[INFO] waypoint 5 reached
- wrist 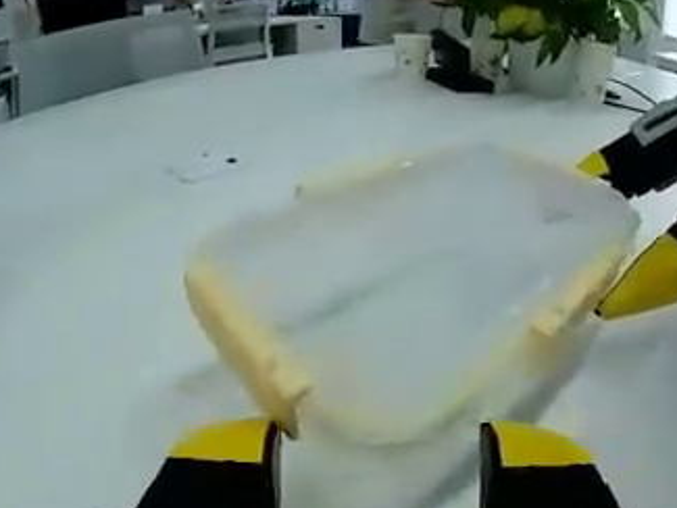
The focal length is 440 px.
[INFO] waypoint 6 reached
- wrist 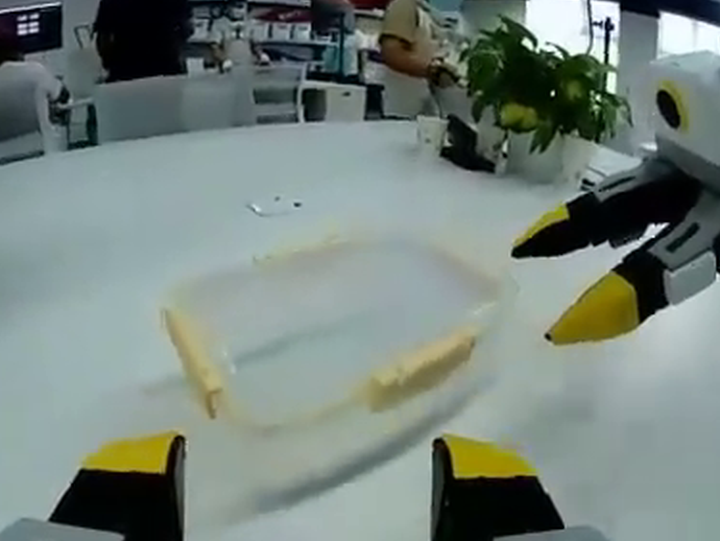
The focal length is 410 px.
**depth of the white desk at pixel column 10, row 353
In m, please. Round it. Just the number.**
0.21

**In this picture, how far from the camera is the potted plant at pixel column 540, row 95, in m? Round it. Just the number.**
0.69

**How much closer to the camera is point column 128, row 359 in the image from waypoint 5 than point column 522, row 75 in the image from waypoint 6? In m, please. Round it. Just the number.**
0.49

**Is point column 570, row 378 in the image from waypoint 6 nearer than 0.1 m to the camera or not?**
No

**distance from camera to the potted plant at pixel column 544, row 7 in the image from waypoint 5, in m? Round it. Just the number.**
0.55

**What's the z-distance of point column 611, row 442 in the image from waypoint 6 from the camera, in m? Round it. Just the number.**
0.22

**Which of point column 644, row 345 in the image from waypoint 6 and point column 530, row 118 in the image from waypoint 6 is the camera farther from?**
point column 530, row 118 in the image from waypoint 6

